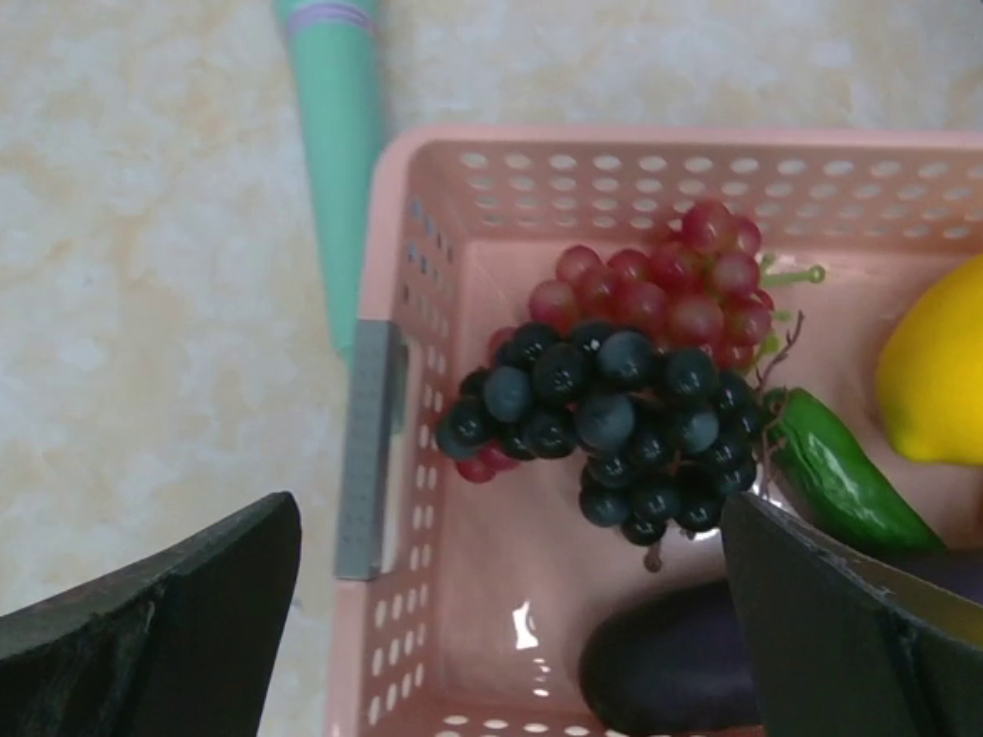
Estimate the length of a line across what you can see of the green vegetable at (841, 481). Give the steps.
Physical size ≈ 2.7 cm
Opposite edges: (809, 509), (868, 459)
Apparent size = √((868 - 809)² + (509 - 459)²) = 77 px
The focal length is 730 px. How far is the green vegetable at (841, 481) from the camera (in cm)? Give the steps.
Distance from the camera = focal length × physical size / apparent size = 730 × 2.7 / 77 = 25.6 cm
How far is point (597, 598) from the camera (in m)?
0.289
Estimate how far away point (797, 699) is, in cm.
10.8
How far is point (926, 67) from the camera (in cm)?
30.8
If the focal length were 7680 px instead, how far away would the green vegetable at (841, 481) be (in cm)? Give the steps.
Distance from the camera = focal length × physical size / apparent size = 7680 × 2.7 / 77 = 269.3 cm
